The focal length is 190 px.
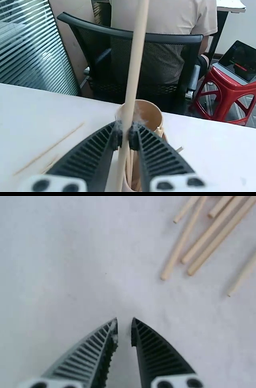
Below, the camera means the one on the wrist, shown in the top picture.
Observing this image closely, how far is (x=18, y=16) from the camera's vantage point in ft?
2.73

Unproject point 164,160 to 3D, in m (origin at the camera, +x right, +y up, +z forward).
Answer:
(0.018, -0.031, 0.093)

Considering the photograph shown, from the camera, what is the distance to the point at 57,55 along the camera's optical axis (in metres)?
1.11

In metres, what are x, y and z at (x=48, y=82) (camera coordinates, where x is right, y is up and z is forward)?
(-0.461, 0.077, 1.087)

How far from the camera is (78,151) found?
0.10m

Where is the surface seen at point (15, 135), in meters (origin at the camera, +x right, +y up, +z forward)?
(-0.302, -0.108, 0.506)

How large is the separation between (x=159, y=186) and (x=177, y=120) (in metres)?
0.47

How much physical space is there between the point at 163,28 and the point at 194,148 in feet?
1.43

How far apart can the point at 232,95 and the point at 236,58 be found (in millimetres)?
242

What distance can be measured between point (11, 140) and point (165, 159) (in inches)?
20.76

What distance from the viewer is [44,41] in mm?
1001

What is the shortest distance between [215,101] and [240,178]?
1.17 metres

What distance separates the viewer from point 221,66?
120.7 centimetres

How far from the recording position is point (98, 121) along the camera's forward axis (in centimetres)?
52.9

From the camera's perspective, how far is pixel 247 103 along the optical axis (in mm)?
1485

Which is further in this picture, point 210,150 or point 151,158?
point 210,150

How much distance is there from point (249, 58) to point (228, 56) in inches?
5.36

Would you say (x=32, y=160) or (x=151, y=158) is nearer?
(x=151, y=158)

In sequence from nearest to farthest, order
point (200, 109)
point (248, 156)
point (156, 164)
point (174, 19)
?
point (156, 164), point (248, 156), point (174, 19), point (200, 109)

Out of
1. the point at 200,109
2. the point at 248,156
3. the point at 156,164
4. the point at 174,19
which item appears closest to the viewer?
the point at 156,164

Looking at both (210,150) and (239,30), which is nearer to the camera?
(210,150)

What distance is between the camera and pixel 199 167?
0.44 meters

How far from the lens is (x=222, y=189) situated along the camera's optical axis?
1.322ft
